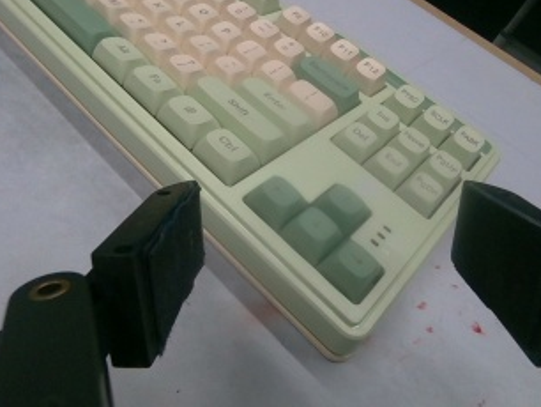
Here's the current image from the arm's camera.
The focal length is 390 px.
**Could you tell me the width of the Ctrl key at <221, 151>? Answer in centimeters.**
1.6 cm

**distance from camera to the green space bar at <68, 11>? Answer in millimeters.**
178 mm

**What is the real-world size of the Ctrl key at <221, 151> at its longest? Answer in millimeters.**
23 mm

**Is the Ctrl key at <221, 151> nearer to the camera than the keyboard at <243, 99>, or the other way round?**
the Ctrl key

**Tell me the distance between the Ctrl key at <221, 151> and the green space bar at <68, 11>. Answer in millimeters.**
107 mm

